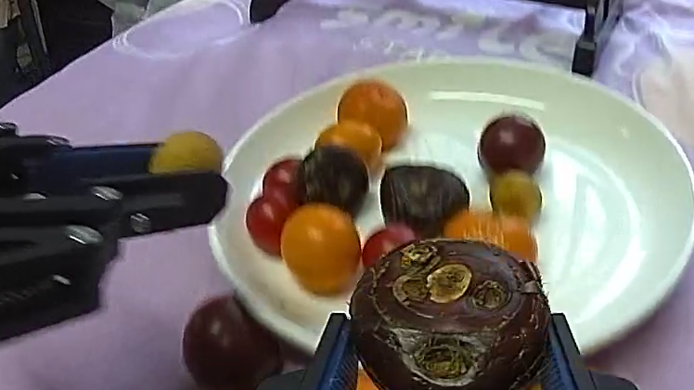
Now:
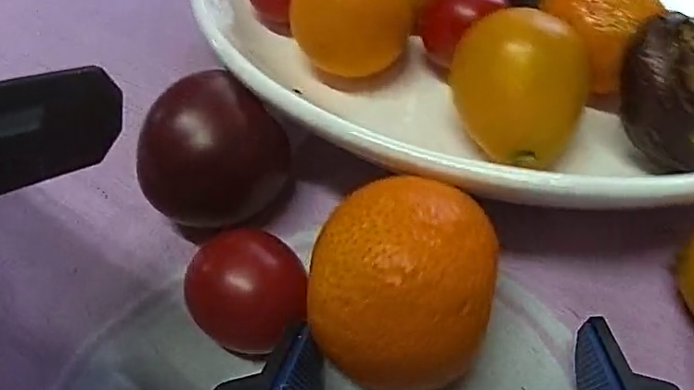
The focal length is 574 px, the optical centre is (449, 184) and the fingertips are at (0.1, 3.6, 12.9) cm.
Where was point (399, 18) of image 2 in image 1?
[344, 255]
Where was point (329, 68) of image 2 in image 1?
[308, 284]
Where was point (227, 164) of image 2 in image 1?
[240, 359]
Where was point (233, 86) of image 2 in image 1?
[239, 309]
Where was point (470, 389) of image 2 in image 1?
out of view
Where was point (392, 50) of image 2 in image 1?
[343, 275]
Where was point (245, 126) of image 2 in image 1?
[249, 335]
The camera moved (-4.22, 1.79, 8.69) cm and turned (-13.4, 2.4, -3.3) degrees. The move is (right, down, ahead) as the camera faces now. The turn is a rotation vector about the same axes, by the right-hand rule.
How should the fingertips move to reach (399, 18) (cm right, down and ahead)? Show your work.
Match in image 1: (344, 255)
Lens distortion: too large to triangulate
Depth by eye ≈ 16.0 cm
Right of the camera ≈ -1.4 cm
Down from the camera ≈ -4.8 cm
From the fingertips = (right, down, depth) - fingertips = (-1.4, -4.8, 16.0) - (0.1, 3.6, 12.9) = (-1.5, -8.4, 3.1) cm
Between the fingers? no
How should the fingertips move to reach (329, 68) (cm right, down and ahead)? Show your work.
Match in image 1: (308, 284)
Lens distortion: too large to triangulate
Depth by eye ≈ 16.5 cm
Right of the camera = (x - centre x) * depth / focal length = (329 - 449) * 16.5 / 574 = -3.4 cm
Down from the camera = (y - centre y) * depth / focal length = (68 - 184) * 16.5 / 574 = -3.3 cm
From the fingertips = (right, down, depth) - fingertips = (-3.4, -3.3, 16.5) - (0.1, 3.6, 12.9) = (-3.5, -6.9, 3.6) cm
Between the fingers? no
